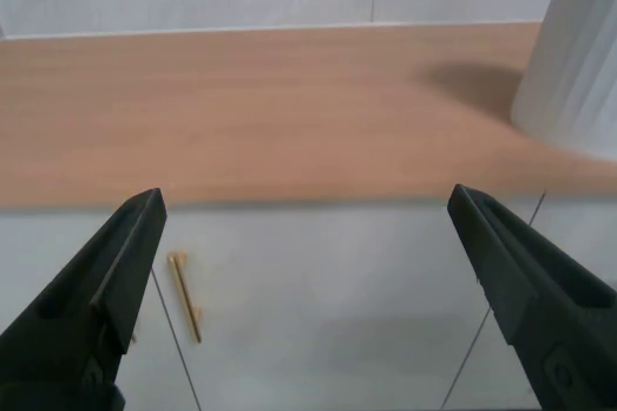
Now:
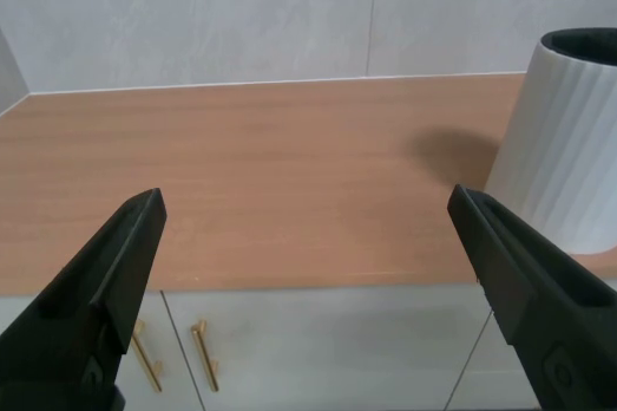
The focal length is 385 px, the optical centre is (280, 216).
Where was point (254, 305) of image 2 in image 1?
[241, 228]
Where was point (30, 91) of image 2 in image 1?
[5, 34]
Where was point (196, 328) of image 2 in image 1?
[174, 257]
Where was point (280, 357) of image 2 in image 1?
[273, 304]
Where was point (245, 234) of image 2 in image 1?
[233, 146]
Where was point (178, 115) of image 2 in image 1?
[165, 53]
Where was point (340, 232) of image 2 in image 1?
[344, 144]
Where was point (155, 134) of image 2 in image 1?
[137, 67]
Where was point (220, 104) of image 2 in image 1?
[211, 45]
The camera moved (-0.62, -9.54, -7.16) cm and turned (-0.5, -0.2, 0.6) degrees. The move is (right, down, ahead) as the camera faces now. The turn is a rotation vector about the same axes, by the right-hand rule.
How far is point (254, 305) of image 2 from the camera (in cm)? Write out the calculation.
In image 1: (241, 228)
Lens distortion: small
Without the rotation = (241, 228) rotated by (0.5, 0.2, -0.6) degrees = (242, 225)
Shift in y = 225 - 305 = -80 px
Pixels from centre = 225 - 216 = 9 px
Depth = (focal length * move down - pixels from centre * move ahead) / shift = (385 * (-9.54) - 9 * (-7.16)) / (-80) = (-3672.9 - (-64.44)) / (-80) = -3608.46 / (-80) = 45.1 cm
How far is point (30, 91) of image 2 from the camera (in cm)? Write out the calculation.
In image 1: (5, 34)
Lens distortion: small
Without the rotation = (5, 34) rotated by (0.5, 0.2, -0.6) degrees = (4, 33)
Shift in y = 33 - 91 = -58 px
Pixels from centre = 33 - 216 = -183 px
Depth = (focal length * move down - pixels from centre * move ahead) / shift = (385 * (-9.54) - (-183) * (-7.16)) / (-58) = (-3672.9 - 1310.28) / (-58) = -4983.18 / (-58) = 85.9 cm
